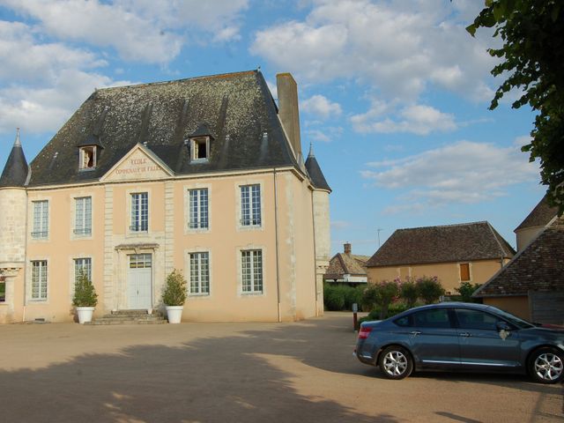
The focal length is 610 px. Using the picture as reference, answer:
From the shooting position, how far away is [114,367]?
12688mm

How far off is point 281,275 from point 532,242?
10.8 metres

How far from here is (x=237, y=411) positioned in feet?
26.7

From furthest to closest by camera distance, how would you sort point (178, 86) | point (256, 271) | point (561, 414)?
point (178, 86)
point (256, 271)
point (561, 414)

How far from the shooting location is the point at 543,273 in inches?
645

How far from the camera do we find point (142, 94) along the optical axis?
103ft

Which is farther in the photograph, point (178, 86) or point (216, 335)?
point (178, 86)

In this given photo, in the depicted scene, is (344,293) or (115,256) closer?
(115,256)

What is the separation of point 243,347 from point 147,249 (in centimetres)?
1241

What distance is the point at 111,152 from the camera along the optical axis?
95.3 feet

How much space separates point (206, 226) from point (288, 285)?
14.8ft

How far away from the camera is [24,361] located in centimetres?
1374

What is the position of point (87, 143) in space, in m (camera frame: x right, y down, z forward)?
(-9.17, -3.22, 28.92)

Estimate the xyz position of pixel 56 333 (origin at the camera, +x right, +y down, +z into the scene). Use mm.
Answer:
(-8067, 4373, 21953)

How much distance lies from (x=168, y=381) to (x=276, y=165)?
16212 millimetres

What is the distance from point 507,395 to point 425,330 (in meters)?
1.96

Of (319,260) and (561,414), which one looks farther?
(319,260)

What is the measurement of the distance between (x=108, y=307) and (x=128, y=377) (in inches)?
655

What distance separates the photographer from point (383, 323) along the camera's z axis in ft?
35.6

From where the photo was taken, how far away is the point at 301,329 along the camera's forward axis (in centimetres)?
2162

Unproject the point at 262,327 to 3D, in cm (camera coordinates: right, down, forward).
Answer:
(-73, 424, 2242)

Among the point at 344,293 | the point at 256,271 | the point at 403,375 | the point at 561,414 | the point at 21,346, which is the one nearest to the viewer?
the point at 561,414

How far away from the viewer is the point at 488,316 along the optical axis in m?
10.3
